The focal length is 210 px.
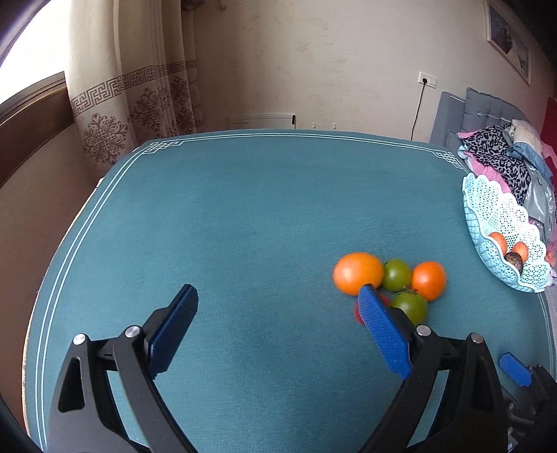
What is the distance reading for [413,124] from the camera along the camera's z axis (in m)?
1.232

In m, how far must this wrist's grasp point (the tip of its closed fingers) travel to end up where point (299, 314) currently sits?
0.049

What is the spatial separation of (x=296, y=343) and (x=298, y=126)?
1382 mm

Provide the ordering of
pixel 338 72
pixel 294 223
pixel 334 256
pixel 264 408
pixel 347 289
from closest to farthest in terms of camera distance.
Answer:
pixel 264 408 < pixel 347 289 < pixel 334 256 < pixel 294 223 < pixel 338 72

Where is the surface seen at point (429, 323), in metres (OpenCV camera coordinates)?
(0.142, 0.087, 0.148)

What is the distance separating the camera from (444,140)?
113.9 centimetres

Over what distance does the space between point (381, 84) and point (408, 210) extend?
133.0cm

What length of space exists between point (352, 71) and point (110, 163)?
4.429 feet

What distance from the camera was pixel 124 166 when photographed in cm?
30.2

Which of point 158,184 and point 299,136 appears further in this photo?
point 299,136

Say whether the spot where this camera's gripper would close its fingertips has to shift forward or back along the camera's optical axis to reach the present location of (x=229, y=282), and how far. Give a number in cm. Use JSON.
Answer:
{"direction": "forward", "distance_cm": 4.9}

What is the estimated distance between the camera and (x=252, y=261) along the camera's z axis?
7.65 inches

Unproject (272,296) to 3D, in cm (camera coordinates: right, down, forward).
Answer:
(-0.3, 5.6, 17.2)

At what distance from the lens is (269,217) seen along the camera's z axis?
23.4cm

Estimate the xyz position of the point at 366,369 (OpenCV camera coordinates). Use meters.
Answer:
(0.069, 0.107, 0.128)

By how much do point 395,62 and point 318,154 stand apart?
133.6 cm

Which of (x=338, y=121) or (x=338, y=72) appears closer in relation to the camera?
(x=338, y=72)

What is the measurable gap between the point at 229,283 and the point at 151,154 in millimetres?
307

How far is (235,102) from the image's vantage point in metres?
1.152

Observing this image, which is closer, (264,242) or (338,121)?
(264,242)

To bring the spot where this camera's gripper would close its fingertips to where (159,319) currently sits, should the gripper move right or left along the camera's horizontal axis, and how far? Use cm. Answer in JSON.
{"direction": "left", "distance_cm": 4.8}

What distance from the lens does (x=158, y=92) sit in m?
0.483

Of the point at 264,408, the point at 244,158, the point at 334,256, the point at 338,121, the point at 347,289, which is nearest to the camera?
the point at 264,408

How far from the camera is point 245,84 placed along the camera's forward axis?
1072mm

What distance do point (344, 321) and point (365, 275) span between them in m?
0.041

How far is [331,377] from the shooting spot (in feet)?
0.413

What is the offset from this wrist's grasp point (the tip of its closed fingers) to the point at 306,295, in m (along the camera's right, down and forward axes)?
(0.026, 0.021, 0.043)
